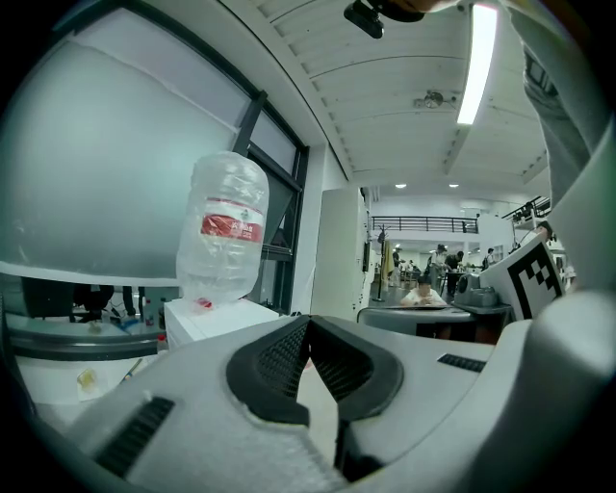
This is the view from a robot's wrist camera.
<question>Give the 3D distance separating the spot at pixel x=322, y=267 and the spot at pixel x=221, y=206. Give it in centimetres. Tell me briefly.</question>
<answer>Just about 123 cm.</answer>
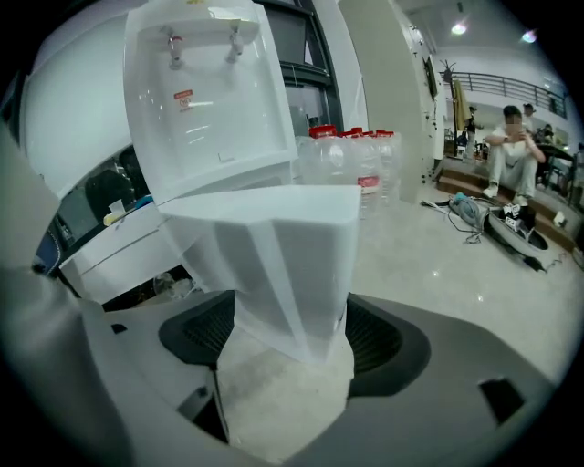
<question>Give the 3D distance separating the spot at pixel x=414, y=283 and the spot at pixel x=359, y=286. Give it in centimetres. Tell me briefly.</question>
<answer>Just about 20 cm.</answer>
